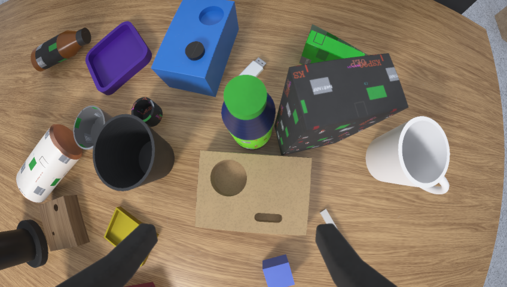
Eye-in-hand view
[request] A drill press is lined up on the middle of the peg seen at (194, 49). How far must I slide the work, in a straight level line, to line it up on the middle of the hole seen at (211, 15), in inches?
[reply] 2.1 inches
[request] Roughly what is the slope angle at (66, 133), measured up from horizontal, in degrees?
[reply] 90 degrees
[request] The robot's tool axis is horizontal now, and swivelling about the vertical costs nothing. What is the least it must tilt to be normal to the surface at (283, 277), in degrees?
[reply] 90 degrees
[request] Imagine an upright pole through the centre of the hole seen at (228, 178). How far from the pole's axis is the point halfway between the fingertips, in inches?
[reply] 1.4 inches
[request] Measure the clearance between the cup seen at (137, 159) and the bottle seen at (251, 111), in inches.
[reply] 2.8 inches
